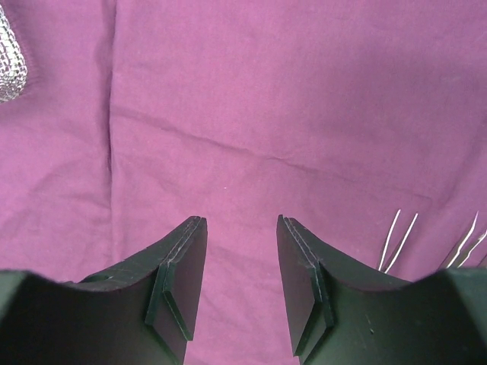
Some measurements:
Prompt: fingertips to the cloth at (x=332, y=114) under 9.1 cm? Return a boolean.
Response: False

